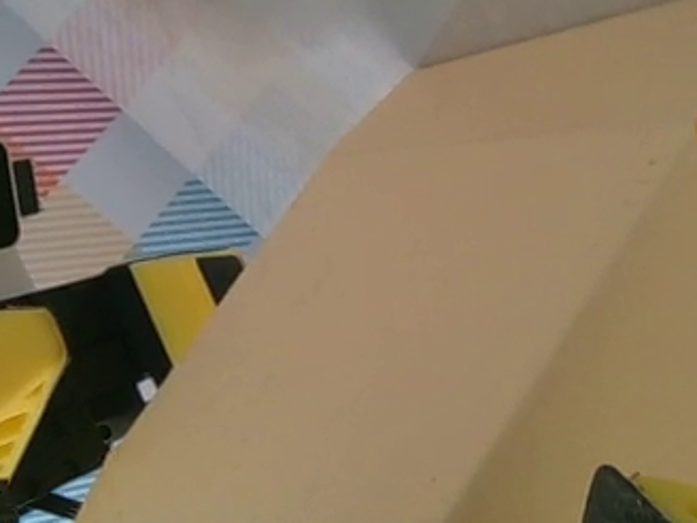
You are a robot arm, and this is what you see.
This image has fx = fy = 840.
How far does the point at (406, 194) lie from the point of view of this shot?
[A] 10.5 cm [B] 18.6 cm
B
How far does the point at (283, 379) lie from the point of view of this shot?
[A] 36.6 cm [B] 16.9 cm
B
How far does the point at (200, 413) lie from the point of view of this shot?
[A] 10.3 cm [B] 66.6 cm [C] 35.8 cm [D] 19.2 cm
D
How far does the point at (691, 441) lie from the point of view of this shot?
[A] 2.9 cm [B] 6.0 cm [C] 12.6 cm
C
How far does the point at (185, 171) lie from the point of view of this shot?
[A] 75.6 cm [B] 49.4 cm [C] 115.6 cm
A
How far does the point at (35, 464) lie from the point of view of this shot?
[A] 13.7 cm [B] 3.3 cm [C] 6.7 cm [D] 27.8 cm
D
